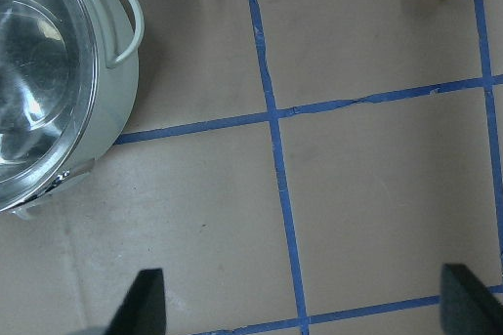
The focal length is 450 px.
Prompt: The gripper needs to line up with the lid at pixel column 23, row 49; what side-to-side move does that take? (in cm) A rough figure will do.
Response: Left: 25 cm.

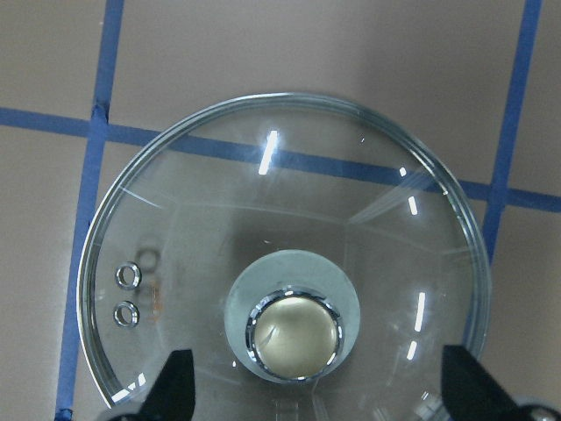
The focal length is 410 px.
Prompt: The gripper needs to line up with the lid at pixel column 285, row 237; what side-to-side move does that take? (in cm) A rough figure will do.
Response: Left: 1 cm.

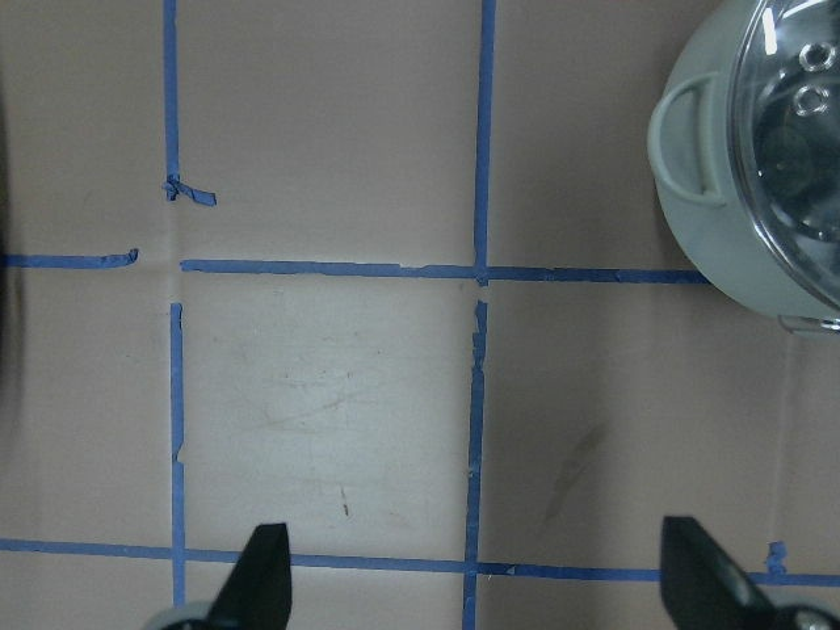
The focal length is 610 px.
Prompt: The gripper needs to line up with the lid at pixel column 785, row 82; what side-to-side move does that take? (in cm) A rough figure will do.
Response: Right: 19 cm.

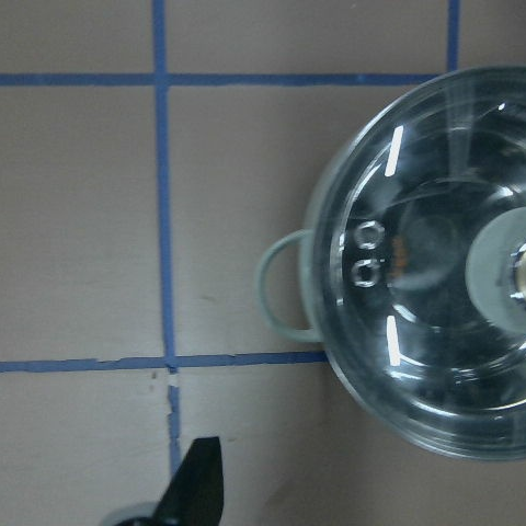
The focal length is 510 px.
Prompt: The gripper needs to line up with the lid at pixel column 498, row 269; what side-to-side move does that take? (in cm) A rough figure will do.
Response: Right: 7 cm.

